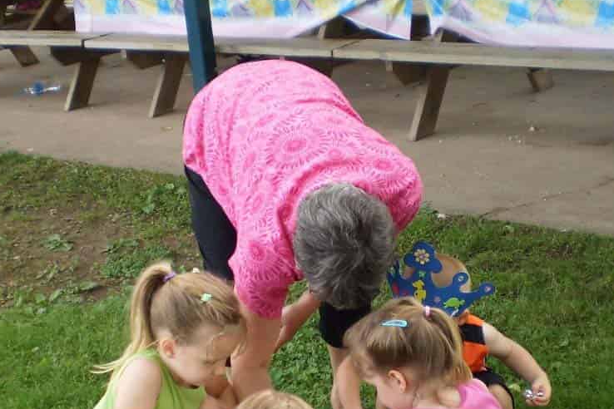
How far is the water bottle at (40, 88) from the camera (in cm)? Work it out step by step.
Endpoints: (24, 88), (62, 88)
Real size ≈ 30.0 cm
Size in the image = 62 - 24 = 38 px
Focal length ≈ 1050 px
Distance from the camera = focal length · real size / size in the image = 1050 · 30.0 / 38 = 828.9 cm
